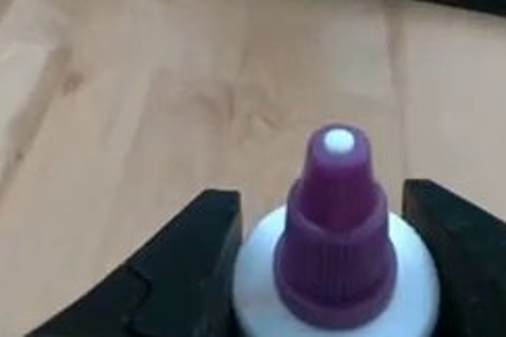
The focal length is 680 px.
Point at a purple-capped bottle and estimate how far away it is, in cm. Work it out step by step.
Pixel: (334, 288)
Edges: (235, 291), (439, 294)
Size in the image = sqrt((439 - 235)**2 + (294 - 291)**2) = 204 px
True size ~ 2.5 cm
Depth = focal length * true size / size in the image = 680 * 2.5 / 204 = 8.3 cm
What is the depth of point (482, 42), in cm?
45.8
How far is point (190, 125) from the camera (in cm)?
35.0
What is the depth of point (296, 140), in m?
0.355
